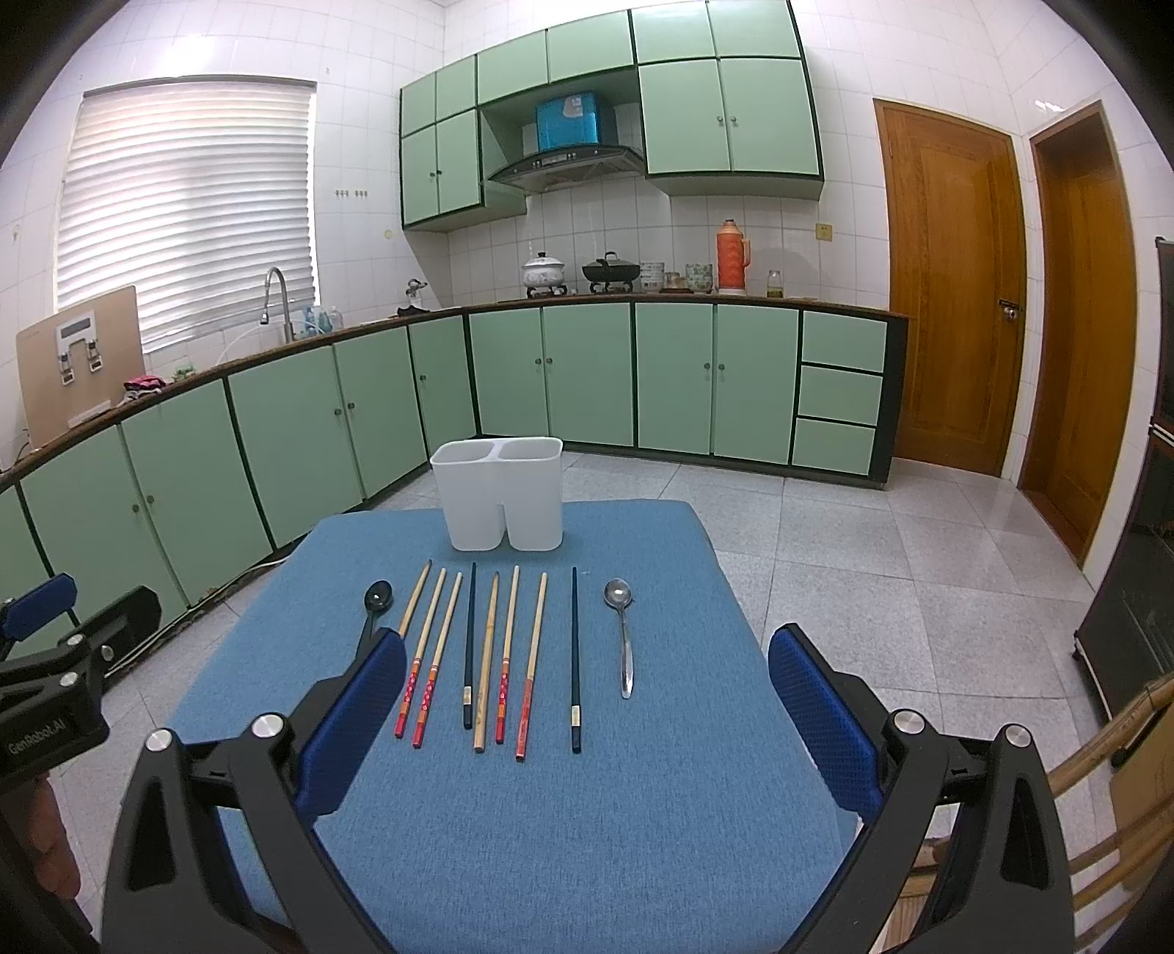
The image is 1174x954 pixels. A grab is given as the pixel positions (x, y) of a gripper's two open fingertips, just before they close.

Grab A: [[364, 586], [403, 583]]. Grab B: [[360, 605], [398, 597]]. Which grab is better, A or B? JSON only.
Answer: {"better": "B", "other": "misses"}

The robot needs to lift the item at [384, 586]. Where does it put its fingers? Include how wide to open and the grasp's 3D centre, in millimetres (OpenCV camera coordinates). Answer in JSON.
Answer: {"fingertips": [[357, 608], [401, 592]], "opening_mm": 56, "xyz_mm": [-231, 111, 455]}

